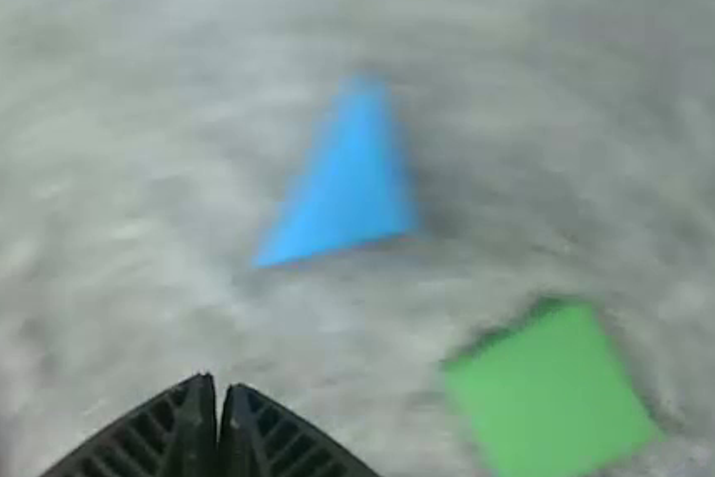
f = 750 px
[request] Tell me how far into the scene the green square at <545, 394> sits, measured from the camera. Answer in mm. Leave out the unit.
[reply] 170
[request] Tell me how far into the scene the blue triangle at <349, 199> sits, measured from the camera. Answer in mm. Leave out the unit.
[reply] 166
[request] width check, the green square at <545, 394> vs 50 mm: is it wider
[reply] no
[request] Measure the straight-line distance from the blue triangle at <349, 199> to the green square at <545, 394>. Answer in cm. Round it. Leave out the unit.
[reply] 6
